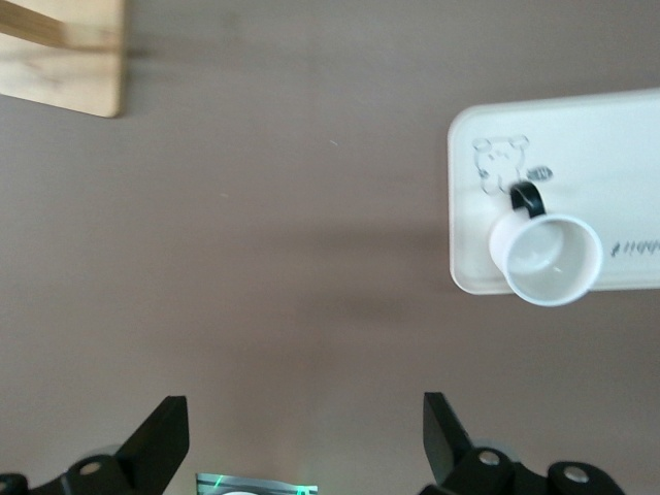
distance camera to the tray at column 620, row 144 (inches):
17.3
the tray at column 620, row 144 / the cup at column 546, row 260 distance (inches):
5.9
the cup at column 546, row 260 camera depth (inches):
19.0
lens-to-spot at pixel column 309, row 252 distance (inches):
20.2
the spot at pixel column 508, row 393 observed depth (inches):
21.0
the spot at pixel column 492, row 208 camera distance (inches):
18.6
